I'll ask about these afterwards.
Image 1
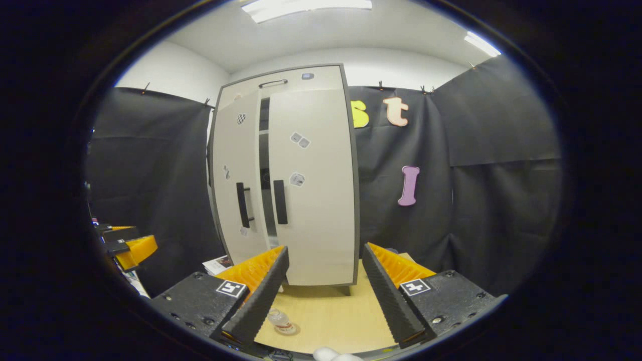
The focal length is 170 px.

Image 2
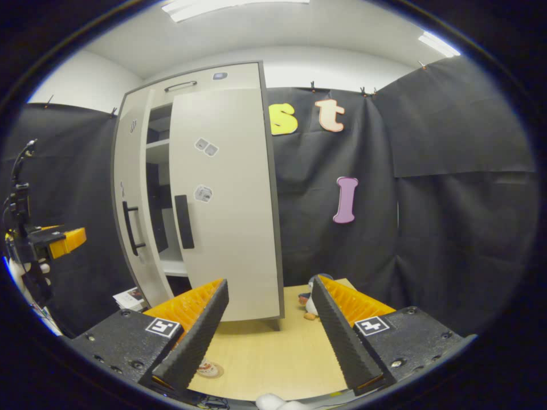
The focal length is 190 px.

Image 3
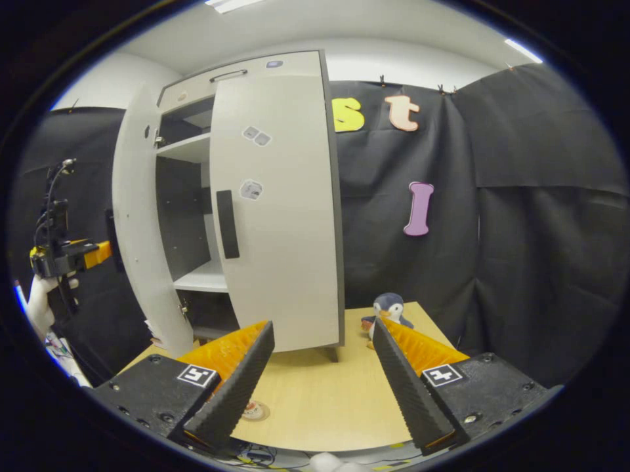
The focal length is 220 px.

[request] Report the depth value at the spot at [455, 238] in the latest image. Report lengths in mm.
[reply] 899
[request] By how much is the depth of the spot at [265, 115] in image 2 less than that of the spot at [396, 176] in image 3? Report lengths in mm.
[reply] 473
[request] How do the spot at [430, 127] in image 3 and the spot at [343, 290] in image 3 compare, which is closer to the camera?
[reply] spot at [343, 290] in image 3
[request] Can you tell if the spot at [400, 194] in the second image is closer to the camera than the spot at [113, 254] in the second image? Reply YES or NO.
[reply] NO
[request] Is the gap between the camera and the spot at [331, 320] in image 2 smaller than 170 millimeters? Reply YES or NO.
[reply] YES
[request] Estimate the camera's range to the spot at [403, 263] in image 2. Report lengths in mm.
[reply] 908
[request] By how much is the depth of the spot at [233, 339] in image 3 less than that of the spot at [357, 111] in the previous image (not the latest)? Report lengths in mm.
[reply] 795
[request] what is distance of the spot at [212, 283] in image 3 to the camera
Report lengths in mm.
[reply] 536
